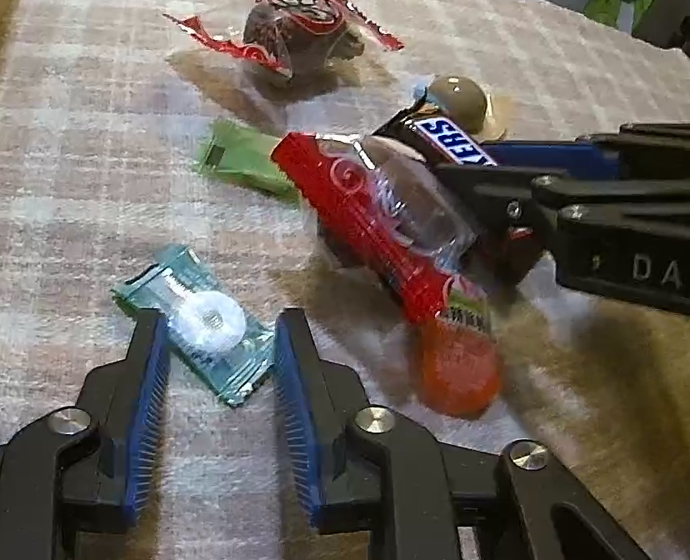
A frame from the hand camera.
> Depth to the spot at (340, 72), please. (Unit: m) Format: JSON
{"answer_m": 0.209}
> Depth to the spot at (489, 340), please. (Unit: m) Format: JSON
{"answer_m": 0.149}
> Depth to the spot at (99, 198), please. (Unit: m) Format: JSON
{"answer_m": 0.141}
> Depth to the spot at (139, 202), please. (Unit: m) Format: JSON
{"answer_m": 0.146}
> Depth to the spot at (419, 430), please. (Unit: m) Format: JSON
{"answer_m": 0.085}
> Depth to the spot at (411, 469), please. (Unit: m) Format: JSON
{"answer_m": 0.076}
